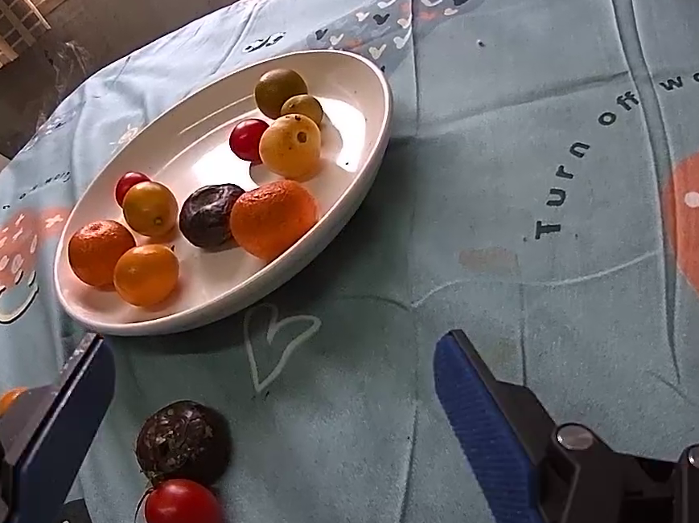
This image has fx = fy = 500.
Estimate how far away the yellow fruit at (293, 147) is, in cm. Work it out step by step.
Physical size ≈ 3.6 cm
Edges: (259, 147), (320, 147)
Apparent size = 320 − 259 = 61 px
Distance from the camera = focal length × physical size / apparent size = 500 × 3.6 / 61 = 29.5 cm
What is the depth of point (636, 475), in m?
0.061
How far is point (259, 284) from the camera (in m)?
0.217
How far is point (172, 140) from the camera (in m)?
0.412
